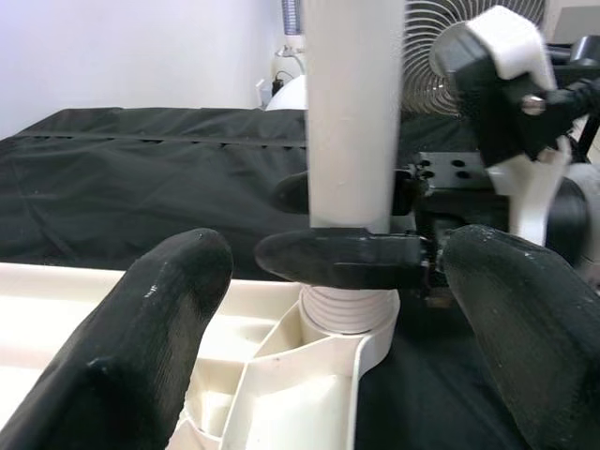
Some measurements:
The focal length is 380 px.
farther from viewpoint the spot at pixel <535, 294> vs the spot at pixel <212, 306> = the spot at pixel <212, 306>
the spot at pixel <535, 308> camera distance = 6 cm
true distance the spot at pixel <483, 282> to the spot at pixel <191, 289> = 6 cm
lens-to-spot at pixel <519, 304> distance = 7 cm
